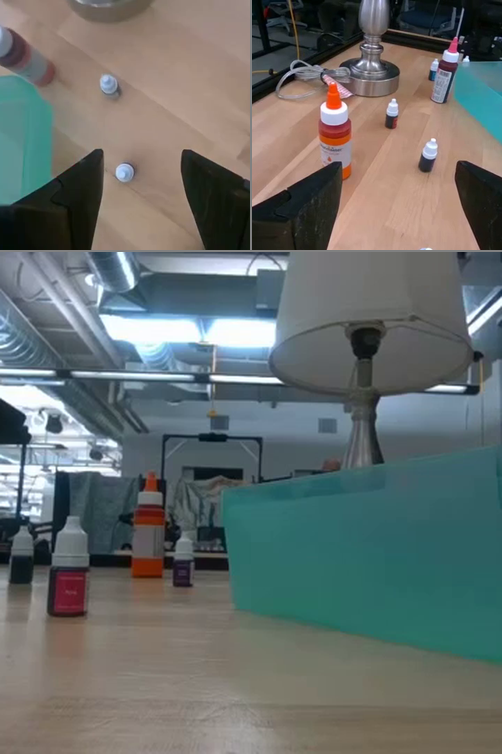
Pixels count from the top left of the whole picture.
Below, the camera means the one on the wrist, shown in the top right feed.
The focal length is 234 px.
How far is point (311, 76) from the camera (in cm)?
46.1
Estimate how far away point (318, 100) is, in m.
0.431
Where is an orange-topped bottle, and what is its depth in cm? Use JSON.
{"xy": [333, 137], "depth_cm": 24.0}
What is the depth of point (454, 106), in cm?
45.6
